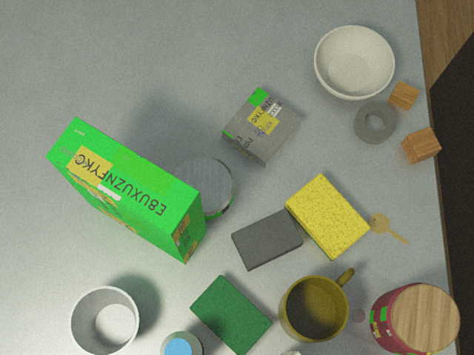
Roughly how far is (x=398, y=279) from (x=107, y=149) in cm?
43.0

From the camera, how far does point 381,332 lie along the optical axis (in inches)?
28.88

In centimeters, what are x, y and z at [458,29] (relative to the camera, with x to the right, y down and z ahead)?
(72.6, -48.5, 197.0)

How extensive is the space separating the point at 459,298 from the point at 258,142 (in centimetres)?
110.7

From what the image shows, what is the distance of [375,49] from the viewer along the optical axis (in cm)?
88.6

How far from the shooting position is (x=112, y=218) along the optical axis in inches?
32.11

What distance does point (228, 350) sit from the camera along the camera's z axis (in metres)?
0.780

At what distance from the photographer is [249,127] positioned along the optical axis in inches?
32.97

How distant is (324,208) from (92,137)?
1.089 feet

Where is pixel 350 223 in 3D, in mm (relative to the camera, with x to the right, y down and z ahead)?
(151, 62, 799)

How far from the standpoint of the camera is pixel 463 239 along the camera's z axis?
164.9 centimetres

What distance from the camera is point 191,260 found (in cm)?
81.3

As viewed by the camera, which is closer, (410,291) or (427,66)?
(410,291)

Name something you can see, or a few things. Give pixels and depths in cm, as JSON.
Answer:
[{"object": "box", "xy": [261, 127], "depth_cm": 83.8}, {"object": "cup", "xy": [103, 321], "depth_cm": 78.5}]

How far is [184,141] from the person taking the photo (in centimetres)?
86.0

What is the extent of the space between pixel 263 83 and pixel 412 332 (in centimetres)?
41.1

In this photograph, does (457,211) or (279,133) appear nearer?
(279,133)

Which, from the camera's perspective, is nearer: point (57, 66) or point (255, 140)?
point (255, 140)
